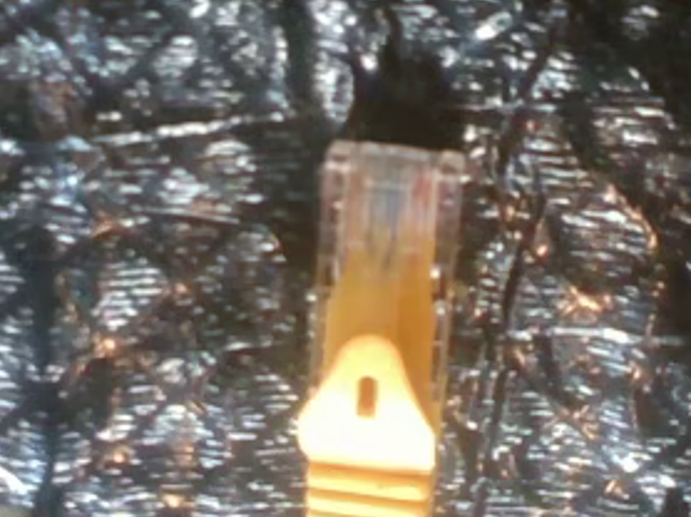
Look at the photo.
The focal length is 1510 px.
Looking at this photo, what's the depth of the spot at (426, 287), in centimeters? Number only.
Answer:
13
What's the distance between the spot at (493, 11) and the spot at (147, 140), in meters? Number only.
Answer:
0.03
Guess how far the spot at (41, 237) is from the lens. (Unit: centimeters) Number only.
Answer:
13
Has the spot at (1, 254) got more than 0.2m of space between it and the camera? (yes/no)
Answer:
No.
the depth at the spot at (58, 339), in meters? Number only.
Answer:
0.14
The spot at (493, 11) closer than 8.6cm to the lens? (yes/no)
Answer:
No.
